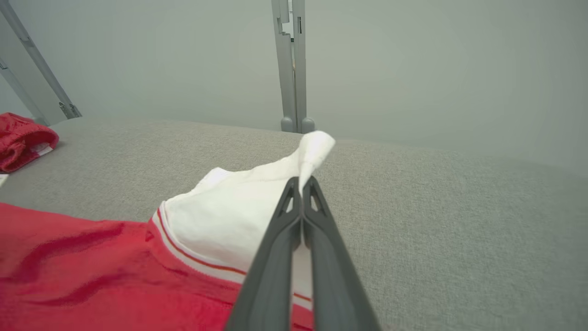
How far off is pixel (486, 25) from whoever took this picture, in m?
0.438 m

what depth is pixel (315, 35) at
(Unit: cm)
54.7 cm

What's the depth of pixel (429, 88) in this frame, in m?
0.546 m

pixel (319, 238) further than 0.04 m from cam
yes

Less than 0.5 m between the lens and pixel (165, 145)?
yes

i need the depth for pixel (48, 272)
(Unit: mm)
181 mm

